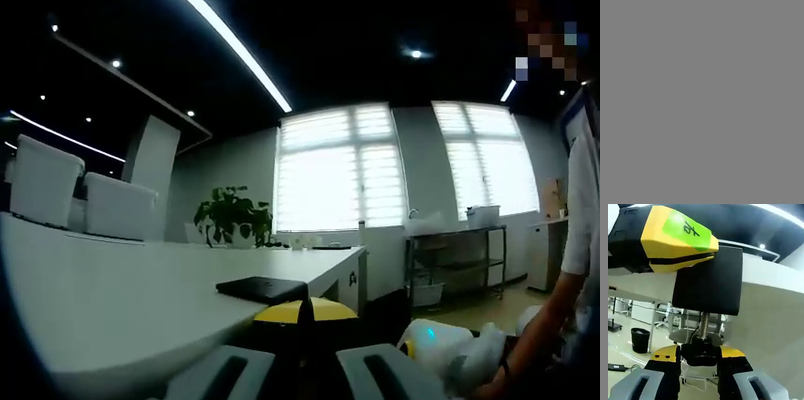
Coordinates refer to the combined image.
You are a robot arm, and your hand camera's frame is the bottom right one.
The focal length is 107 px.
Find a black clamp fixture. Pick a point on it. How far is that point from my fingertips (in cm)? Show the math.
Where the fingertips would meet: at (709, 338), depth ≈ 12.8 cm
Black clamp fixture: at (708, 281), depth ≈ 7.6 cm
Ahead = object depth - fingertip depth = 7.6 - 12.8 = -5.2 cm
Right of the fingertips ≈ -0.6 cm
Down from the fingertips ≈ -6.5 cm
Distance = √(ahead² + right² + down²) = √((-5.2)² + (-0.6)² + (-6.5)²) = 8.3 cm
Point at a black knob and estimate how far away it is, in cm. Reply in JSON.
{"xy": [700, 352], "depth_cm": 8.6}
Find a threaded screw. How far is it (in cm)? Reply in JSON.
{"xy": [703, 323], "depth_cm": 9.5}
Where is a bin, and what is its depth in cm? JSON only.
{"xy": [641, 340], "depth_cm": 102.2}
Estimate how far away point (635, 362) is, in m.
0.784
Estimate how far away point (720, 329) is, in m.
1.209
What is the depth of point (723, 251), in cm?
7.8
